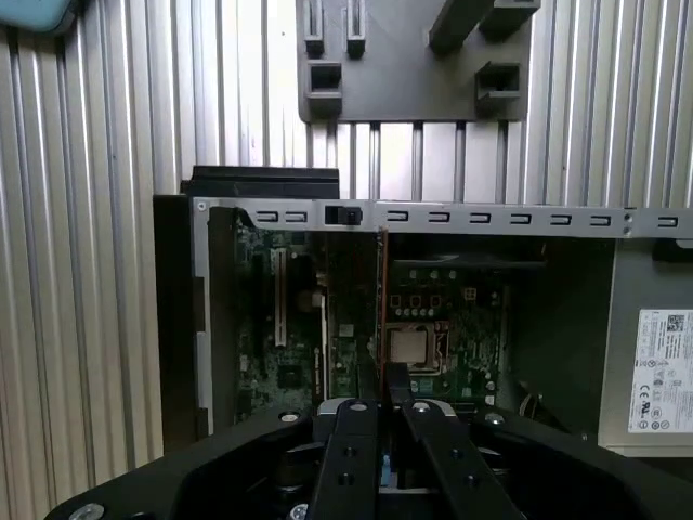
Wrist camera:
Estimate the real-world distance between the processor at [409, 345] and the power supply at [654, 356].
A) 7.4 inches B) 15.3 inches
A
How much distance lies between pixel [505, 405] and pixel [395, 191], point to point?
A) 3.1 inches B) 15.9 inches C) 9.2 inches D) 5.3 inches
C
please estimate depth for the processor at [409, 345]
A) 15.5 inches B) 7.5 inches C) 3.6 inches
A
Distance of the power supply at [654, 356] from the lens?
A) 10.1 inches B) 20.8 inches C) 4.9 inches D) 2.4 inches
A
